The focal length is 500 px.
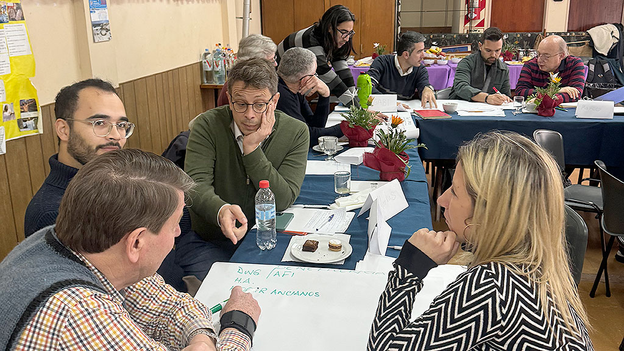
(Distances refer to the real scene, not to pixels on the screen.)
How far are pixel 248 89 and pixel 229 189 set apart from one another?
46 centimetres

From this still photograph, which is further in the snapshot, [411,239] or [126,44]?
[126,44]

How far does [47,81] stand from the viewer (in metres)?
2.99

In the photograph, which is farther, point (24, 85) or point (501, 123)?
point (501, 123)

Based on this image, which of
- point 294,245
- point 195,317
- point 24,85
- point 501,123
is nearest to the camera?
point 195,317

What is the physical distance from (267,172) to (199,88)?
12.0 ft

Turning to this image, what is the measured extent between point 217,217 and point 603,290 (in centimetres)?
238

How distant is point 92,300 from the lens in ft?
2.88

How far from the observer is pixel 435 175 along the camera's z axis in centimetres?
482

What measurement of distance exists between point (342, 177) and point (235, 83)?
0.63m

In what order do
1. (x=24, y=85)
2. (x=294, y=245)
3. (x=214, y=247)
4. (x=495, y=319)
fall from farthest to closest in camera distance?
(x=24, y=85)
(x=214, y=247)
(x=294, y=245)
(x=495, y=319)

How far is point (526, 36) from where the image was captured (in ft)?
27.7

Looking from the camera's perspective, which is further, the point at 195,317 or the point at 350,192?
the point at 350,192

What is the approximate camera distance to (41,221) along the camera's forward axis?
1.51 meters

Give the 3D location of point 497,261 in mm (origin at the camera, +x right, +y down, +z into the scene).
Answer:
(405, 187, 1094)

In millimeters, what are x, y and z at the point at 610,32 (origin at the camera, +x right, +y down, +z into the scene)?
(4701, -2248, 7891)

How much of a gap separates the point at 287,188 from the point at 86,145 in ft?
2.58

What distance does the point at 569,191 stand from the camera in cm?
330

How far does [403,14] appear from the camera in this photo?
9.99m

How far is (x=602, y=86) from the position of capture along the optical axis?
23.3ft

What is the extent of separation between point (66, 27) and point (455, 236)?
9.58 feet

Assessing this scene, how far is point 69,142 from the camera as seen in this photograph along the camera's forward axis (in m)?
1.73

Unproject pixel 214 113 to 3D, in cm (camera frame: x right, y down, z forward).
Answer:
(-45, -28, 229)
